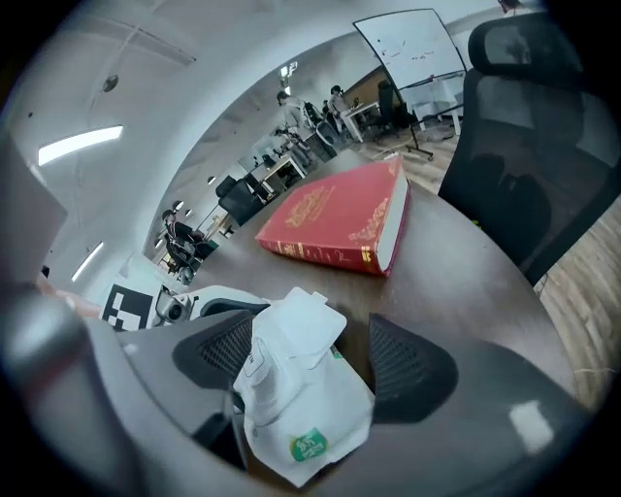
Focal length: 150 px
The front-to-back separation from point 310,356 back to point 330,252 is 2.2 in.
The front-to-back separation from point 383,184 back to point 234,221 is 80.9 in.
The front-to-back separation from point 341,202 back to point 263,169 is 126.5 in.
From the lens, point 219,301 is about 6.7 in away.
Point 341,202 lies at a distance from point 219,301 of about 8.5 in.
